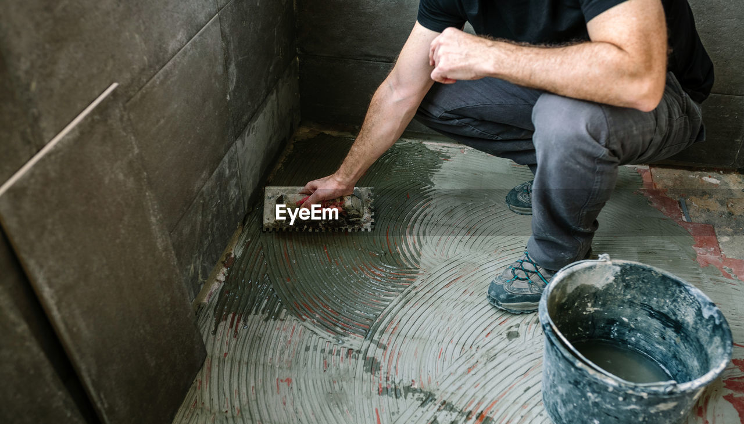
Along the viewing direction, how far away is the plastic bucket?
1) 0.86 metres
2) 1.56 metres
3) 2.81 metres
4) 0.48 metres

2

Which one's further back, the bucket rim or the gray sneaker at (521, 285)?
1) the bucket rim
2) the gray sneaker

2

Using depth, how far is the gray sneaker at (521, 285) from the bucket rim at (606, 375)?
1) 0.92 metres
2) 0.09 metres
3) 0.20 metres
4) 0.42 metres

4

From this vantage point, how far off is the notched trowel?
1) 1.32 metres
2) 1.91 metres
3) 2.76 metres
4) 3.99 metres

2

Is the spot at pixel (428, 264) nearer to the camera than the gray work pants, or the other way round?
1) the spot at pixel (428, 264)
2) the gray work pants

2

